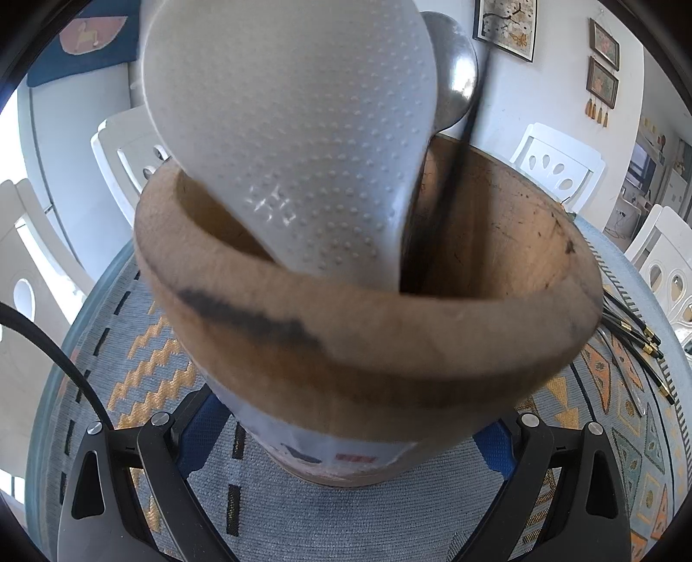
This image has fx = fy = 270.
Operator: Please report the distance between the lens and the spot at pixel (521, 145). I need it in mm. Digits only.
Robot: 673
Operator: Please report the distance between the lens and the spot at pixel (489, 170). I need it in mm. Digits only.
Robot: 67
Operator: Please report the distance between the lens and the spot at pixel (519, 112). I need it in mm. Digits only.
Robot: 693
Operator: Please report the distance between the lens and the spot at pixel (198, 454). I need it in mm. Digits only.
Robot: 65
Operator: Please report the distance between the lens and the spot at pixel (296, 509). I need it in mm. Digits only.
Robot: 87
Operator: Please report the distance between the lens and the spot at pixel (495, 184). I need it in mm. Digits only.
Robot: 66
